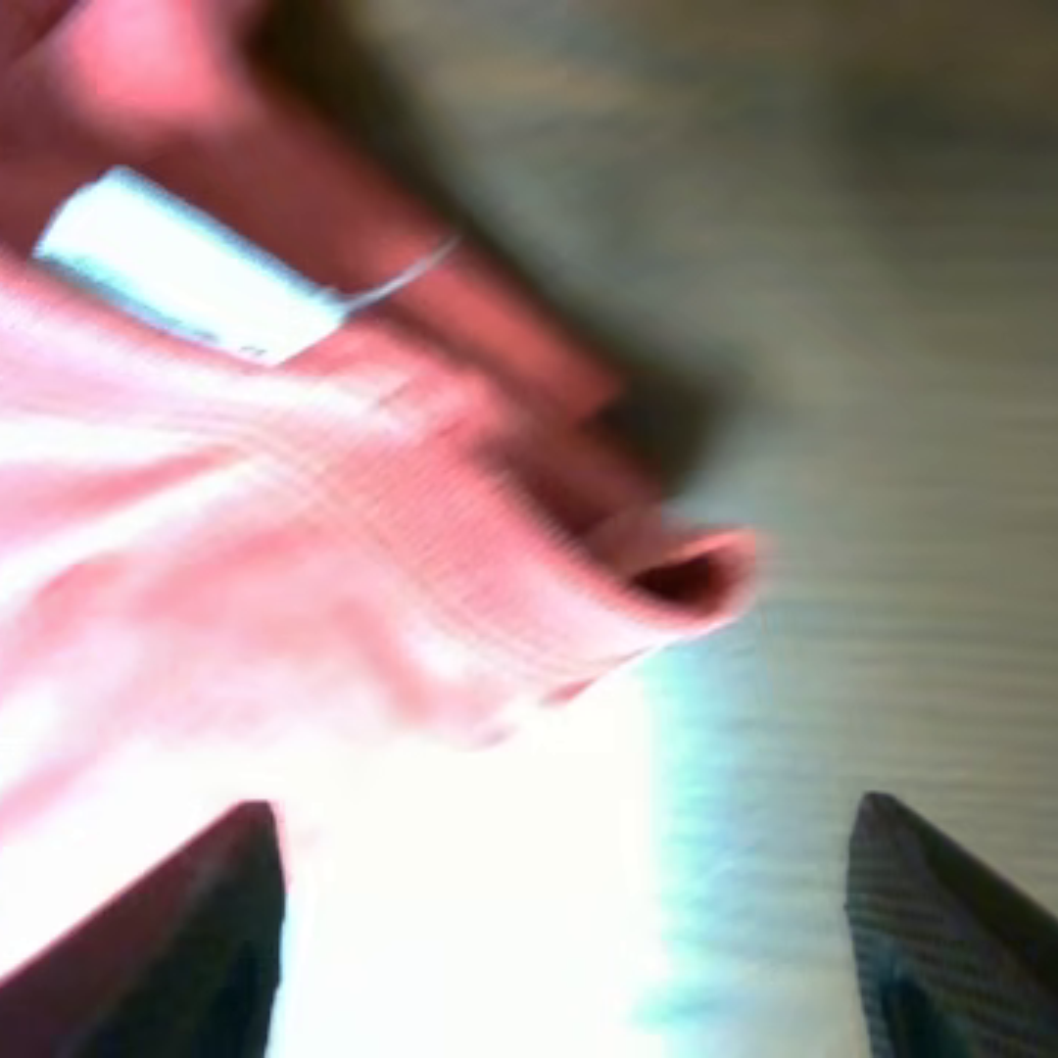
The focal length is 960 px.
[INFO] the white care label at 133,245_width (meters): 0.018
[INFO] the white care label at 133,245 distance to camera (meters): 0.146
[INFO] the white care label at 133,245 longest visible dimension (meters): 0.043
